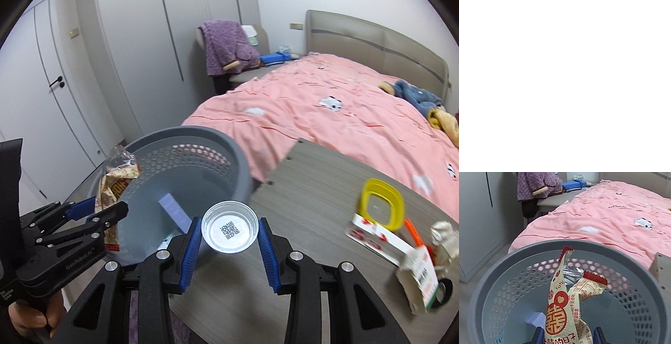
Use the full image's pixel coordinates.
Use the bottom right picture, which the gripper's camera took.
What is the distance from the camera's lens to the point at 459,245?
98.3 centimetres

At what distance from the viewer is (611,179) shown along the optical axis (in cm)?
189.6

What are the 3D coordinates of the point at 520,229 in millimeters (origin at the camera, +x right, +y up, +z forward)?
(-503, 339, 1709)

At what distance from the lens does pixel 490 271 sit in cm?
20.1

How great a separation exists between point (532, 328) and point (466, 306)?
0.94m

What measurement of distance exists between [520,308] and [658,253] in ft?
1.04

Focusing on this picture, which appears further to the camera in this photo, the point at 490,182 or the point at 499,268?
the point at 490,182

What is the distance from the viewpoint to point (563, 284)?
0.11 m

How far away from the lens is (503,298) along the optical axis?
0.23 m

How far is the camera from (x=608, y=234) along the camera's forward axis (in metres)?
0.52

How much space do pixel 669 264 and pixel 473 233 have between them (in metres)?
1.28

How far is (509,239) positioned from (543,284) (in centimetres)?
140.5

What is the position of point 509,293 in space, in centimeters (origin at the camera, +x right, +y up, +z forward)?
(-9.3, -5.5, 24.2)

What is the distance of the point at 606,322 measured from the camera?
0.30 m

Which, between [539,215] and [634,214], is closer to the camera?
[634,214]

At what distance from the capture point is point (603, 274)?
0.28 metres

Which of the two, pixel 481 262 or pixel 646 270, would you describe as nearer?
pixel 646 270
